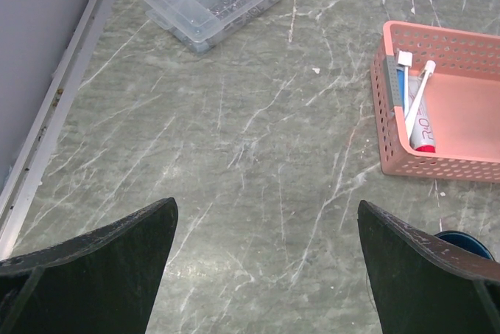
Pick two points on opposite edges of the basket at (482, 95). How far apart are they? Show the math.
Physical size ≈ 21.7 cm
Endpoints: (477, 181), (487, 35)
Size in pixels = √((487 - 477)² + (181 - 35)²) = 146 px
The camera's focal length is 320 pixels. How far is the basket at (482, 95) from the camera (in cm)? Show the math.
Depth = focal length · physical size / size in pixels = 320 · 21.7 / 146 = 47.6 cm
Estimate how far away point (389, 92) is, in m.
0.398
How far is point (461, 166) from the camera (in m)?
0.400
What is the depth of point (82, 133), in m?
0.398
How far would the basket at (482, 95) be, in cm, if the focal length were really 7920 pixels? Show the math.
Depth = focal length · physical size / size in pixels = 7920 · 21.7 / 146 = 1177.2 cm
